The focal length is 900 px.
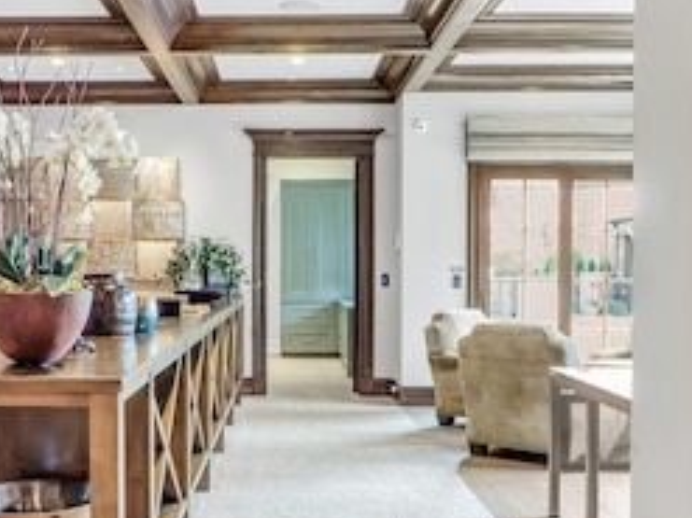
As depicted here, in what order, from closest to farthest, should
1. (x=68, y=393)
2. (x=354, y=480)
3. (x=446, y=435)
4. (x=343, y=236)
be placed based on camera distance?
1. (x=68, y=393)
2. (x=354, y=480)
3. (x=446, y=435)
4. (x=343, y=236)

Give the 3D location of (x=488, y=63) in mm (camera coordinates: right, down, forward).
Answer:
(1031, -1435, 6628)

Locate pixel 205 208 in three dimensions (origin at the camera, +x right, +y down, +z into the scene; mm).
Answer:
(-1217, -434, 7648)

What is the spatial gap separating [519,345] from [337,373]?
4.68 meters

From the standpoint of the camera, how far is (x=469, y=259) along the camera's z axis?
7.47 metres

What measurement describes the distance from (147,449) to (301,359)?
332 inches

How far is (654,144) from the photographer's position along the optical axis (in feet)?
7.55

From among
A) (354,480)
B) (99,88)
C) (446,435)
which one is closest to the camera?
(354,480)

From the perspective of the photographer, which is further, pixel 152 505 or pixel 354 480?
pixel 354 480

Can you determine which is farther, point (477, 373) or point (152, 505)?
point (477, 373)

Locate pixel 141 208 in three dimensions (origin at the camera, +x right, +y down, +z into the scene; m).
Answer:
(-1.74, -0.43, 7.50)

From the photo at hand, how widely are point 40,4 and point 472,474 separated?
3.70 m

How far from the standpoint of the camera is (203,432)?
4.27 meters

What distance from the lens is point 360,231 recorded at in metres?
7.80

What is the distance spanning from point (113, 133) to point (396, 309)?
17.2 feet

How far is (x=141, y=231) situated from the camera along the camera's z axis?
7473 millimetres

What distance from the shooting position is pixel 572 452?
16.4ft

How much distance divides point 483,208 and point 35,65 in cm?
372

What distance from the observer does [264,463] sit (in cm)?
502

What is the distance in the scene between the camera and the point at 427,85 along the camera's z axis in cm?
712

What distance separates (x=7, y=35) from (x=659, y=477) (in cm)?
504

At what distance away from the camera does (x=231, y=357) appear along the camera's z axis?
6.02m

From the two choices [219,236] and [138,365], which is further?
[219,236]
